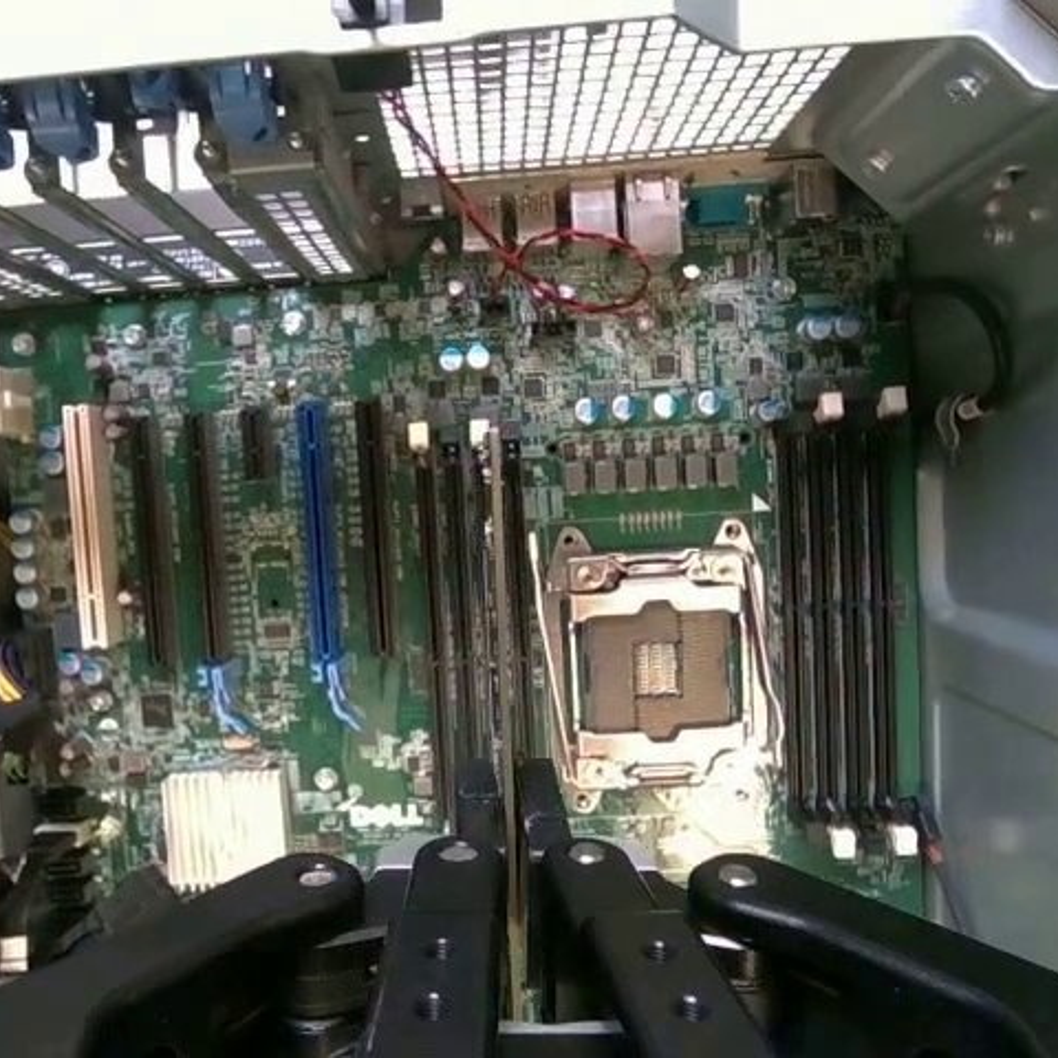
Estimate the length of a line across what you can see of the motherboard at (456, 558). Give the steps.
Real size ≈ 31.6 cm
Endpoints: (13, 571), (912, 546)
Apparent size = √((912 - 13)² + (571 - 546)²) = 899 px
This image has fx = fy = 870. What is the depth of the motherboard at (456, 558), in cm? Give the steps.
Depth = focal length · real size / apparent size = 870 · 31.6 / 899 = 30.6 cm
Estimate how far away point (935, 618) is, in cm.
29.2
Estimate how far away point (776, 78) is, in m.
0.209
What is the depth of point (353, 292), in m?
0.305
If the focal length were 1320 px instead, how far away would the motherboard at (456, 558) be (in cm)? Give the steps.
Depth = focal length · real size / apparent size = 1320 · 31.6 / 899 = 46.4 cm
